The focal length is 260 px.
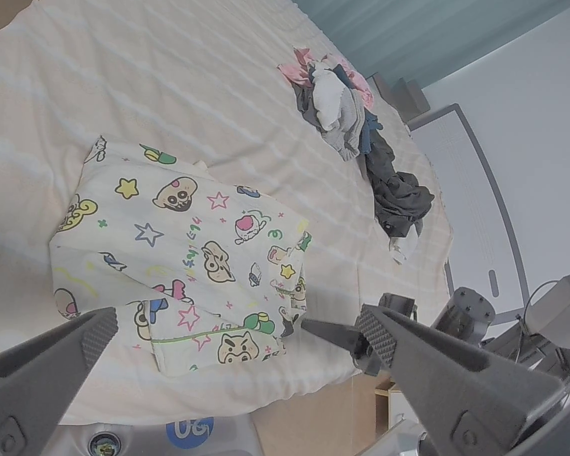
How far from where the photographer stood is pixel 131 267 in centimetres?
20.3

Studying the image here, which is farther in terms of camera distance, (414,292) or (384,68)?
(384,68)

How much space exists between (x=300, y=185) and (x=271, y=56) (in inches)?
15.21

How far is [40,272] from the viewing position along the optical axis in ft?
0.529

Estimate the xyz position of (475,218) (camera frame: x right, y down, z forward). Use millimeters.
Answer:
(1184, -19, 1466)

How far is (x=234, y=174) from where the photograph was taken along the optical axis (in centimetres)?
38.4

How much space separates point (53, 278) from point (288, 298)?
293mm

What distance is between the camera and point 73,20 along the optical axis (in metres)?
0.212

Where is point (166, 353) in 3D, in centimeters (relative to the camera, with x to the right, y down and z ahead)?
(-10.6, 12.3, 22.1)

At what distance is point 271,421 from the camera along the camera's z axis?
86.5 cm

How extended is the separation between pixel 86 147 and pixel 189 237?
0.492 ft

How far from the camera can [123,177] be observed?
0.215 m

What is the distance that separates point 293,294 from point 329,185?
1.028 ft

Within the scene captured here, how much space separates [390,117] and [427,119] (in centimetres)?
55.4

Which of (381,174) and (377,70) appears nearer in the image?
(381,174)

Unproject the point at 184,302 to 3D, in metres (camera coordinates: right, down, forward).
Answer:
(-0.093, 0.074, 0.235)

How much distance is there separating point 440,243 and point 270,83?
1.187 m

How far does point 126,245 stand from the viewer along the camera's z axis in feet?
0.677

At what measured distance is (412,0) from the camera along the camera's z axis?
117.8 centimetres

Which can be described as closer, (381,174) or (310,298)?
(310,298)

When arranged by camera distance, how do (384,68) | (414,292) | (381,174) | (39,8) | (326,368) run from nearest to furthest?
(39,8) → (326,368) → (381,174) → (414,292) → (384,68)

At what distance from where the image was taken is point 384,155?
765 millimetres

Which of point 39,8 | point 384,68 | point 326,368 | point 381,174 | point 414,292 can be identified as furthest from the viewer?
point 384,68
